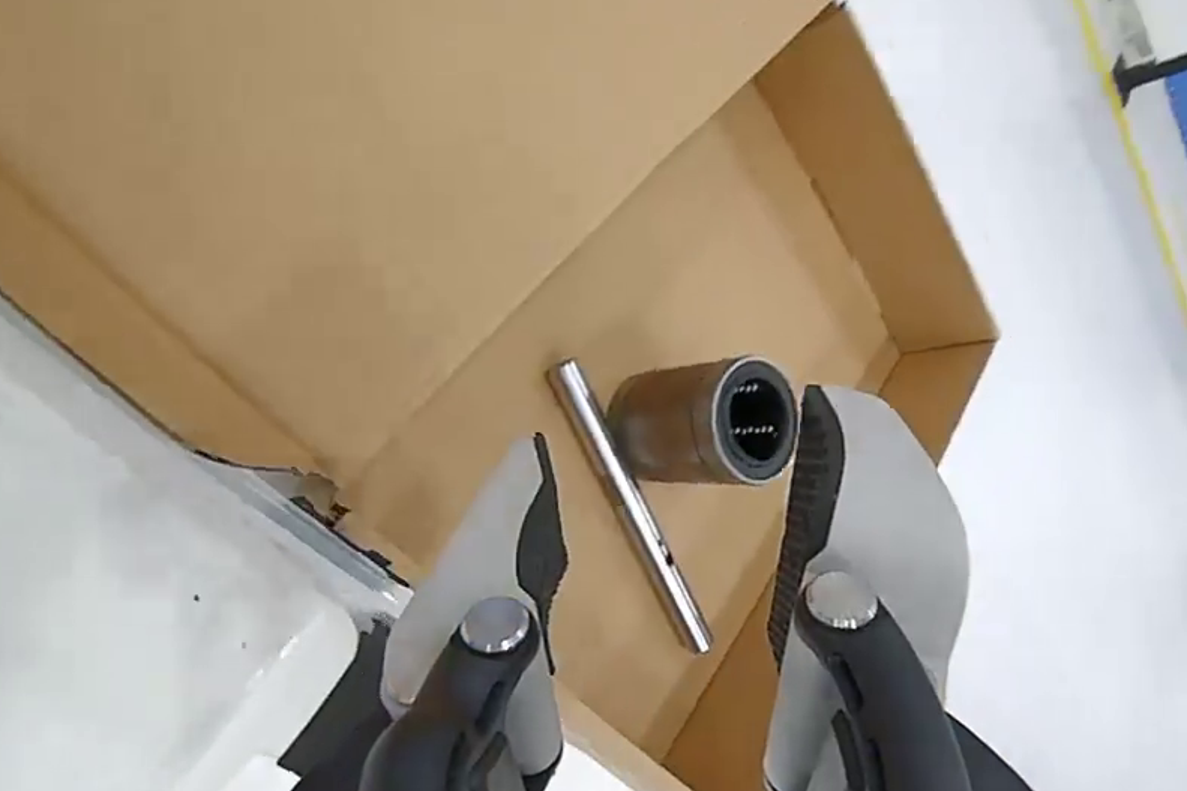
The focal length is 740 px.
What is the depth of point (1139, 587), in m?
2.267
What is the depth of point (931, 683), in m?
0.081
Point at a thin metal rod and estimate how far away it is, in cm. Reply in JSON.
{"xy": [631, 508], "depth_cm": 31.3}
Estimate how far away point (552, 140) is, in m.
0.241
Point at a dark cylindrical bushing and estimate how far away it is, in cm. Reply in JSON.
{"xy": [701, 421], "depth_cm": 27.8}
